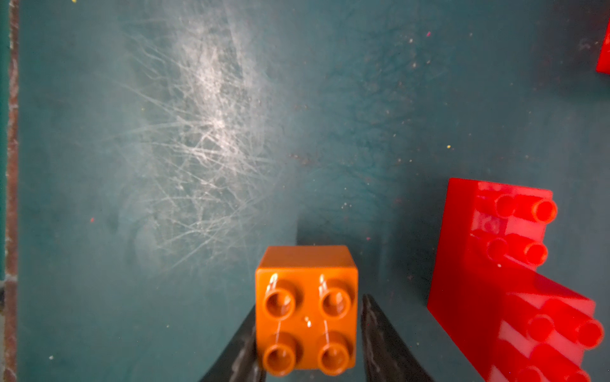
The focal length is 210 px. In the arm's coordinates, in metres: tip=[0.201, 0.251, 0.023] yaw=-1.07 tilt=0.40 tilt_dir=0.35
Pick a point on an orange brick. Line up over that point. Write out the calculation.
Orange brick: pixel (306, 277)
Going straight down, the gripper lands at: (310, 309)
Gap right in the image ≈ -0.003 m
Gap up in the image ≈ 0.026 m
Image right, in the arm's axes = (cos(yaw), sin(yaw)) = (cos(-1.07), sin(-1.07)) = (0.480, -0.877)
Image up, in the arm's axes = (-sin(yaw), cos(yaw)) = (0.877, 0.480)
Move = gap right × image right + gap up × image up = -0.003 × (0.480, -0.877) + 0.026 × (0.877, 0.480) = (0.021, 0.015) m
Goal = tip + move = (0.201, 0.251) + (0.021, 0.015) = (0.222, 0.266) m
Distance to move = √(0.021² + 0.015²) = 0.026 m
Lined up before moving (within 0.02 m)? 0.026 ≥ 0.02, so no
